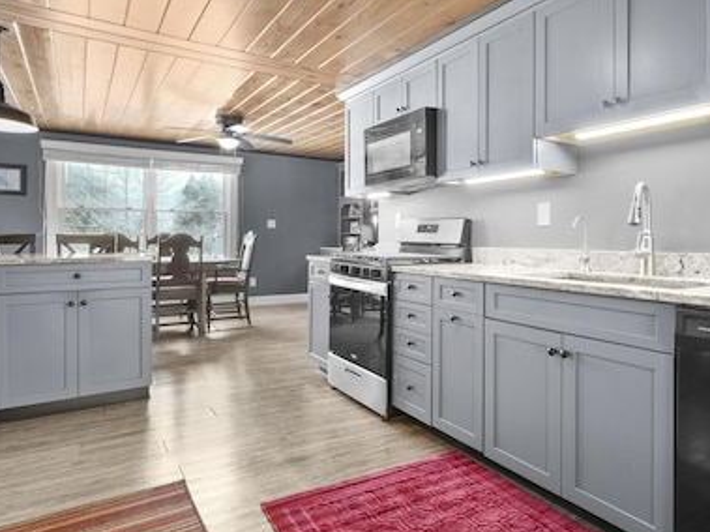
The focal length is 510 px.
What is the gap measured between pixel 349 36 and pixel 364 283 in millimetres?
1584

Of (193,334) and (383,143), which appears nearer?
(383,143)

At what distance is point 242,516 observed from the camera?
81.7 inches

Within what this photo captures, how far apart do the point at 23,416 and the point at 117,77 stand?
2.59 meters

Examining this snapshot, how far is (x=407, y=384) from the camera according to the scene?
9.39ft

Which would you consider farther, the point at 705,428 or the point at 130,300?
the point at 130,300

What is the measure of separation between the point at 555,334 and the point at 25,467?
2456 millimetres

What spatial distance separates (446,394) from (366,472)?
0.53 m

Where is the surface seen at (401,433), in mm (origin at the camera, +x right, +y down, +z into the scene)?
(272, 895, 2811)

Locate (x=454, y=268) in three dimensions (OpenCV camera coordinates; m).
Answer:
(0.55, 0.01, 2.72)

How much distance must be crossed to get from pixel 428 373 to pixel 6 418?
2.43 m

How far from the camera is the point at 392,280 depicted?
117 inches

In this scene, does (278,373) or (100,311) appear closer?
(100,311)

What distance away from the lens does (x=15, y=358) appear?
3.18 m

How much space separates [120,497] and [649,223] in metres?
2.53

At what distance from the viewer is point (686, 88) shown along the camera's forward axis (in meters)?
1.78

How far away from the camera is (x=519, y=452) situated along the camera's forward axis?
2.12m

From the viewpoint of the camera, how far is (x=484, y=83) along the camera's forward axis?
2814 mm

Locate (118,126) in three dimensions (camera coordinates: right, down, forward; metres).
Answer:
(-2.75, -1.68, 6.33)

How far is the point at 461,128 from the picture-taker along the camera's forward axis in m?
3.02

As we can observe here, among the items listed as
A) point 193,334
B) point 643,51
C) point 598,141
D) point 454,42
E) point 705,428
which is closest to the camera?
point 705,428

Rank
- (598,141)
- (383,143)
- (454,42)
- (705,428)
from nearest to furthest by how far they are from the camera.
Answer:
(705,428) < (598,141) < (454,42) < (383,143)

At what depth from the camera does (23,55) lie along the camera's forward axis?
12.5 ft
